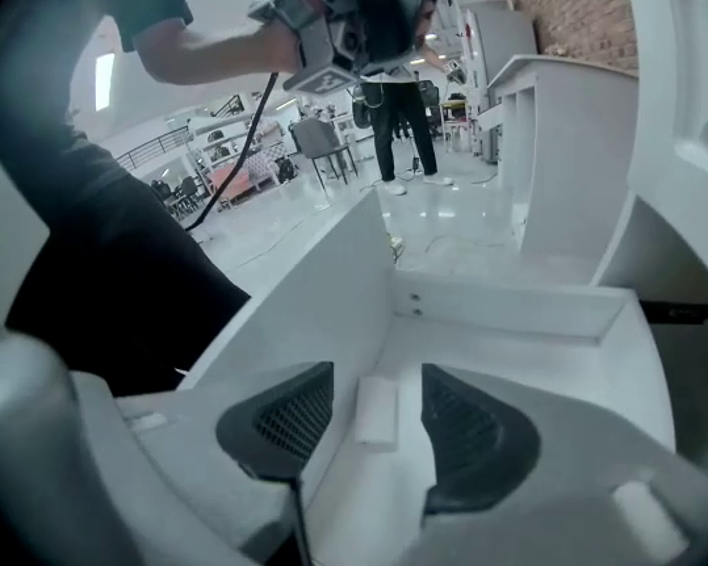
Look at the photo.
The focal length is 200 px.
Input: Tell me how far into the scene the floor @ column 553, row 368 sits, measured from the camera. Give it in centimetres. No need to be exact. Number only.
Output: 16
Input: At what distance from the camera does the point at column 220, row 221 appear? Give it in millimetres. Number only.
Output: 2642
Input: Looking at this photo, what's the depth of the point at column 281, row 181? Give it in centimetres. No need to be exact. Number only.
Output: 341
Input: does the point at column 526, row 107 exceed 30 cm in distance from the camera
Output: yes
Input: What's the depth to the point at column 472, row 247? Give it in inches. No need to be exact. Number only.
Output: 34
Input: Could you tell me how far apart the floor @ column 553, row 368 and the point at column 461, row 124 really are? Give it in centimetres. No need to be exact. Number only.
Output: 330
